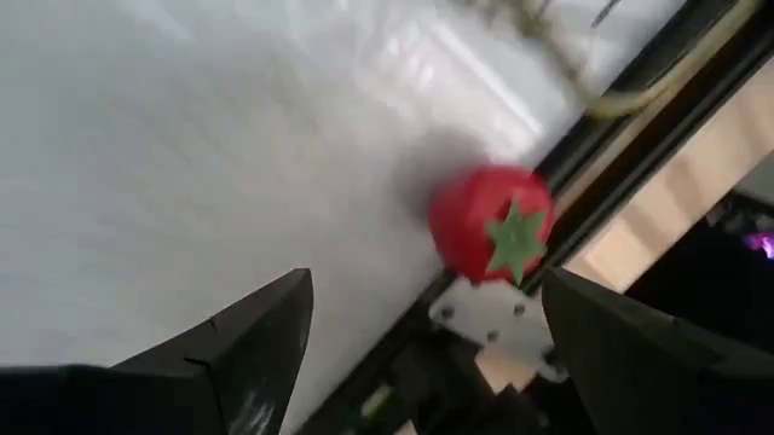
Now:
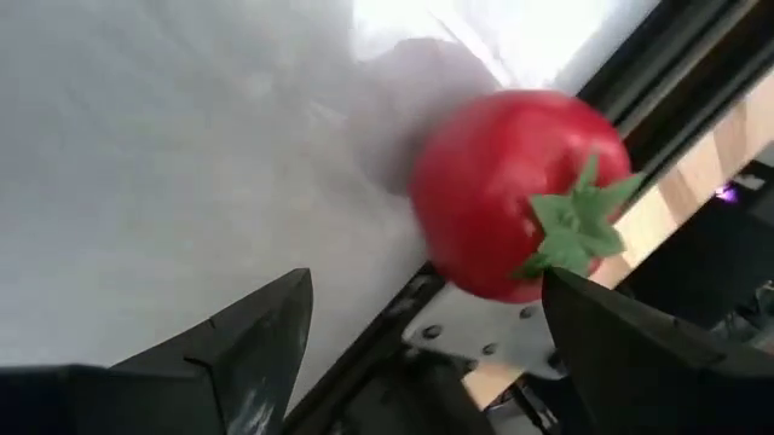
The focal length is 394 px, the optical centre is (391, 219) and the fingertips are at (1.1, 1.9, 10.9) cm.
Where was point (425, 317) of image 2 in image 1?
[442, 301]
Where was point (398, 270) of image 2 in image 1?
[423, 270]
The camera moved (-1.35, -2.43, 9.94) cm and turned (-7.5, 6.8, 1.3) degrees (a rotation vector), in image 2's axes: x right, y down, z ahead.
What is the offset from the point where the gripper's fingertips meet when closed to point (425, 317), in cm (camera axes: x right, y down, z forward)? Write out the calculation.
Same point in image 1: (442, 301)
Lens distortion: small
Without the rotation = (442, 301) rotated by (7.5, -6.8, -1.3) degrees = (396, 247)
Disparity in y = 247 - 317 = -70 px
Pixels from centre = 247 - 219 = 28 px
Depth = (focal length * move down - pixels from centre * move ahead) / disparity = (394 * (-2.43) - 28 * 9.94) / (-70) = (-957.42 - 278.32) / (-70) = -1235.74 / (-70) = 17.7 cm
Right of the camera = (x - centre x) * depth / focal length = (425 - 391) * 17.7 / 394 = 1.5 cm
Down from the camera = (y - centre y) * depth / focal length = (317 - 219) * 17.7 / 394 = 4.4 cm
From the fingertips = (right, down, depth) - fingertips = (1.5, 4.4, 17.7) - (1.1, 1.9, 10.9) = (0.4, 2.5, 6.8) cm
Is that point where the fingertips would close? no
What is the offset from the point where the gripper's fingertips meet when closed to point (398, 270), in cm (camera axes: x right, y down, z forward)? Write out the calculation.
Same point in image 1: (423, 270)
Lens distortion: small
Without the rotation = (423, 270) rotated by (7.5, -6.8, -1.3) degrees = (377, 218)
Disparity in y = 218 - 270 = -52 px
Pixels from centre = 218 - 219 = -1 px
Depth = (focal length * move down - pixels from centre * move ahead) / disparity = (394 * (-2.43) - (-1) * 9.94) / (-52) = (-957.42 - (-9.94)) / (-52) = -947.48 / (-52) = 18.2 cm
Right of the camera = (x - centre x) * depth / focal length = (398 - 391) * 18.2 / 394 = 0.3 cm
Down from the camera = (y - centre y) * depth / focal length = (270 - 219) * 18.2 / 394 = 2.4 cm
From the fingertips = (right, down, depth) - fingertips = (0.3, 2.4, 18.2) - (1.1, 1.9, 10.9) = (-0.8, 0.5, 7.3) cm
Is that point where the fingertips would close? no
